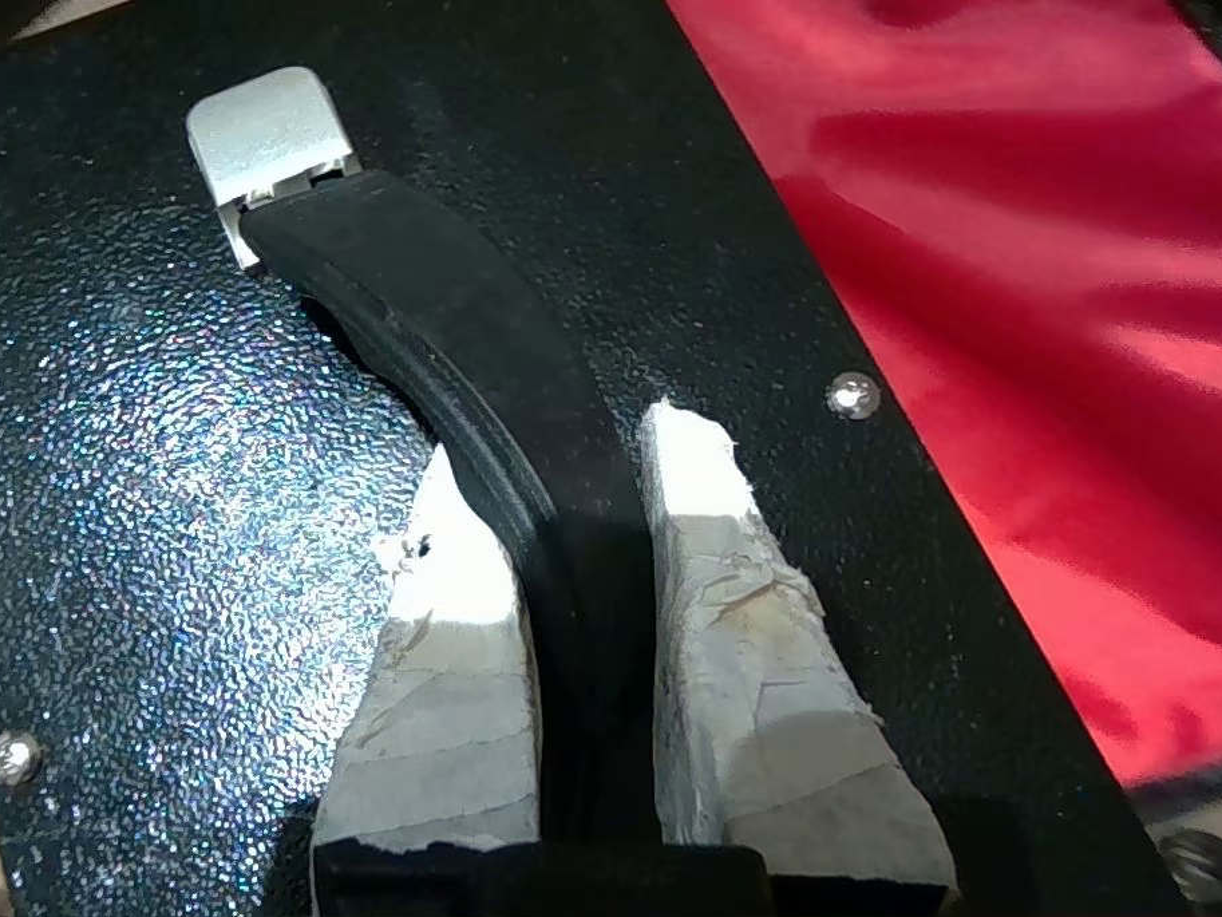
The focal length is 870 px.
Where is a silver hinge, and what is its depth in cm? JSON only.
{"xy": [264, 134], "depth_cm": 16.2}
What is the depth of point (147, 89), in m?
0.172
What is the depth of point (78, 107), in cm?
17.1
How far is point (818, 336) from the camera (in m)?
0.159
